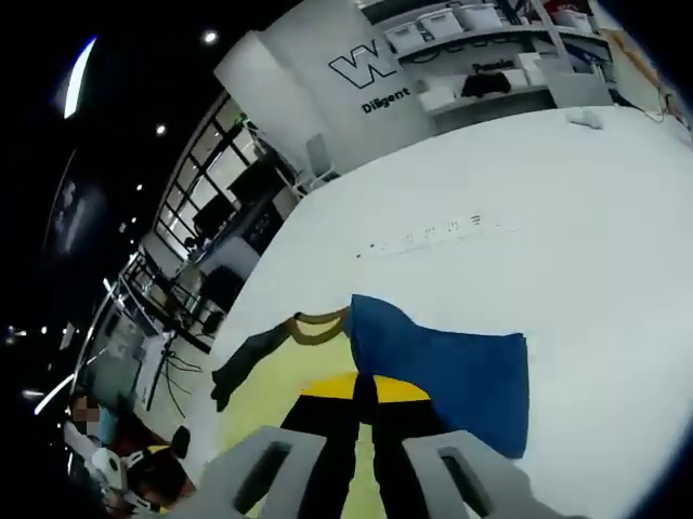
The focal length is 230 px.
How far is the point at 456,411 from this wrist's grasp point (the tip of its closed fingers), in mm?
113

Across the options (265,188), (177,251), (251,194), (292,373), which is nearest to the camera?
(292,373)

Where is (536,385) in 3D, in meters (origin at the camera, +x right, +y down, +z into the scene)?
(0.164, 0.106, 0.144)

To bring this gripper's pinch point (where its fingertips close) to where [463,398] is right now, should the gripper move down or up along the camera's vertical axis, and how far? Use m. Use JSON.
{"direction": "down", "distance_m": 0.062}

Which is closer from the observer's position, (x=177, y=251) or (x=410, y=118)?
(x=410, y=118)

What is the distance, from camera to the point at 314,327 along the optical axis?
1.188 ft

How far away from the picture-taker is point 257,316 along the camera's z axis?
0.51m

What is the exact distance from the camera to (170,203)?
3902mm

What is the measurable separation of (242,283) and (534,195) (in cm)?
258.9

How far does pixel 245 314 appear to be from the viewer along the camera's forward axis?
0.56 metres

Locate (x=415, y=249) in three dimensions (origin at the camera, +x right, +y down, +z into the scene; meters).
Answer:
(0.092, -0.036, 0.367)

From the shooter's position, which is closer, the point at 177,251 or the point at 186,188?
the point at 186,188

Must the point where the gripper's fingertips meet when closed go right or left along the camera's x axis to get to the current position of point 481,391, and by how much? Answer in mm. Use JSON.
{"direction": "right", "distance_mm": 100}

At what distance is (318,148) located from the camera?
188.1 centimetres

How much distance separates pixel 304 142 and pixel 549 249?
2393 mm

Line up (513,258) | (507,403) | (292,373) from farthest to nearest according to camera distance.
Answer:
(292,373), (513,258), (507,403)

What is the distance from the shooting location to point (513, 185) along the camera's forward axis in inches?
13.10

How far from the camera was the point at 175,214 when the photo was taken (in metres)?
4.09

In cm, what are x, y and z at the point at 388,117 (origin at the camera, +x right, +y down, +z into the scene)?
(30.4, -161.2, 199.0)

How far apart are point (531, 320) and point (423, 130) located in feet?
7.96

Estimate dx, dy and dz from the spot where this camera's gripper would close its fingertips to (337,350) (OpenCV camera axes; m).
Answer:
(-0.042, 0.056, 0.175)

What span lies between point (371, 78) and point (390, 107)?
386 millimetres

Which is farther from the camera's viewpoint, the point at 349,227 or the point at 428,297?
the point at 349,227

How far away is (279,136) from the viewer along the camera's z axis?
202.3cm

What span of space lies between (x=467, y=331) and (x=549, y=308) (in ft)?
0.33

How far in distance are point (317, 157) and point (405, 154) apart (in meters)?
1.51

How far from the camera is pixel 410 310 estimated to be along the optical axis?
29.1 centimetres
